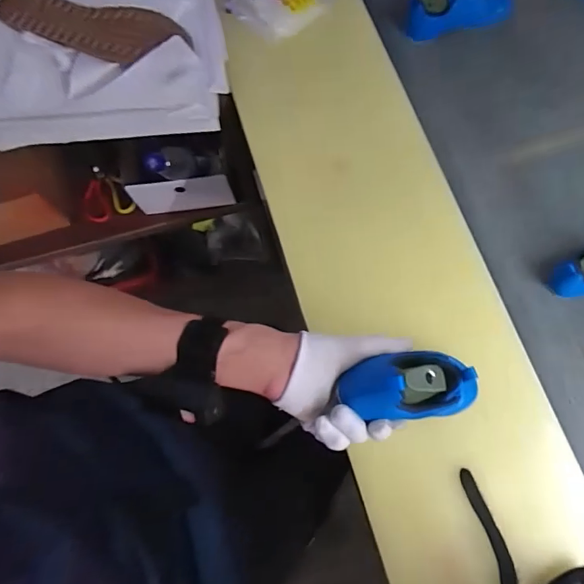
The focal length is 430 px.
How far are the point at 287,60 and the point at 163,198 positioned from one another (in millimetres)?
410

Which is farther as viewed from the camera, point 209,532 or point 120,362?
point 209,532

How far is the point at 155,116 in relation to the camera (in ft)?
2.361

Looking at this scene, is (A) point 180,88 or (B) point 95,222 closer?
(A) point 180,88

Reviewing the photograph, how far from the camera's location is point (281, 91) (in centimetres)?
70.9

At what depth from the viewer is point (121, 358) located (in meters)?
0.402

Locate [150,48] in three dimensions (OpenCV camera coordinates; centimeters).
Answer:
(-20.0, -35.9, 70.2)

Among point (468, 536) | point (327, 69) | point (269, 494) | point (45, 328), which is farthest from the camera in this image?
point (327, 69)

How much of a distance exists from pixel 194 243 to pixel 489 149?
0.866 meters

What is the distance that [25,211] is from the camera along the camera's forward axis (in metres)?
0.993

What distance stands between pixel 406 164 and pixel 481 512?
1.587ft

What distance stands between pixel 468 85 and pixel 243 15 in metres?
0.411

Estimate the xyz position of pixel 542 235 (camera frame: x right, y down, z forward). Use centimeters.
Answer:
(41.0, -9.2, 65.3)

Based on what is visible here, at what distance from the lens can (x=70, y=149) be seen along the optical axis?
98.8cm

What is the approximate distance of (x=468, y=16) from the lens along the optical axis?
783mm

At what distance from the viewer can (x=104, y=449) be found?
47.9 cm

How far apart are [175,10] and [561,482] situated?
91.0 cm

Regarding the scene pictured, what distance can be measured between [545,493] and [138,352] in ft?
1.498

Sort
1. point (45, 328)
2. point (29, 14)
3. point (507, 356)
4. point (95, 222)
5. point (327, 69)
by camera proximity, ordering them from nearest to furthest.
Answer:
point (45, 328) < point (507, 356) < point (327, 69) < point (29, 14) < point (95, 222)

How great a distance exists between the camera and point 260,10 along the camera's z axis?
0.782 meters

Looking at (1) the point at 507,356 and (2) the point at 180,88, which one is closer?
(1) the point at 507,356

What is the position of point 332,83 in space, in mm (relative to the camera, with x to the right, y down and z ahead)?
(68, -313, 668)

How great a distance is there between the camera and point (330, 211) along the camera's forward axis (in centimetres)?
66.9
